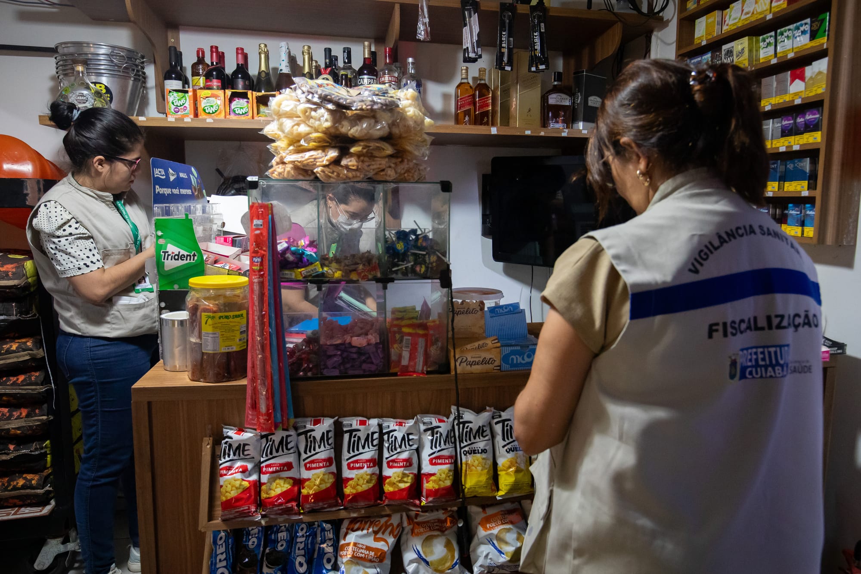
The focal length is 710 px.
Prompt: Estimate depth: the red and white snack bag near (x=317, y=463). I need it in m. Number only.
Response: 1.89

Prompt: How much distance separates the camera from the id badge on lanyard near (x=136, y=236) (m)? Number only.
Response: 2.43

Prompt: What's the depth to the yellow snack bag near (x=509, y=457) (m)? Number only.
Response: 1.98

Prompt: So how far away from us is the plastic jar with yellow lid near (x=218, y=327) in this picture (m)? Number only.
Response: 1.81

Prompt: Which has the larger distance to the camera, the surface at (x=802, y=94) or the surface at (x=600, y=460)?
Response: surface at (x=802, y=94)

